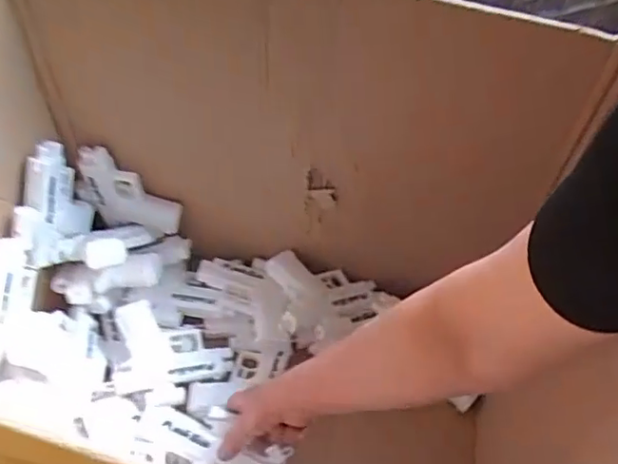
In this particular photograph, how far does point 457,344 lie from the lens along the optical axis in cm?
39.6

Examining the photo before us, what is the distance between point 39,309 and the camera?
0.70 metres

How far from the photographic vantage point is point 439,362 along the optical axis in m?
0.41

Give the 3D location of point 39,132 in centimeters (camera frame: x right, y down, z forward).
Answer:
(-29.7, -10.9, 65.3)

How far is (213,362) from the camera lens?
2.458ft

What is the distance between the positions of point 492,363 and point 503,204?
1.977 feet

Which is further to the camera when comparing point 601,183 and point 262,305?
point 262,305

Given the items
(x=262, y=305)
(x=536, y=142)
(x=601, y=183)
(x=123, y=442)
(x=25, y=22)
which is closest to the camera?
(x=601, y=183)

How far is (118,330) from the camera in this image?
0.75 metres

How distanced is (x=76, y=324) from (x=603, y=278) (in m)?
0.61

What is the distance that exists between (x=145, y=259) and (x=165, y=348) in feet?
0.37

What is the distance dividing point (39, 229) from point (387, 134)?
0.44m

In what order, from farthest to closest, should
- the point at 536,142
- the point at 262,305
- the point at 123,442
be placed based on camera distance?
1. the point at 536,142
2. the point at 262,305
3. the point at 123,442

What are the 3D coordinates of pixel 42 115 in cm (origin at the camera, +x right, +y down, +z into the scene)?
(-29.2, -12.8, 65.0)

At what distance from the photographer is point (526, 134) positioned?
0.85 metres

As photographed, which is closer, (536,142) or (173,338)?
(173,338)

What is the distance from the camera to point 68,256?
724 millimetres

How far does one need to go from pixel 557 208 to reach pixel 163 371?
0.55 meters

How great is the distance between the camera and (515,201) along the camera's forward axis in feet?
3.10

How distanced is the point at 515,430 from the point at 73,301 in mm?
518

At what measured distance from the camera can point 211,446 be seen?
2.078 feet

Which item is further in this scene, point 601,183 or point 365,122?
point 365,122

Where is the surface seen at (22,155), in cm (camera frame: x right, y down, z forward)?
(-31.0, -8.3, 64.2)
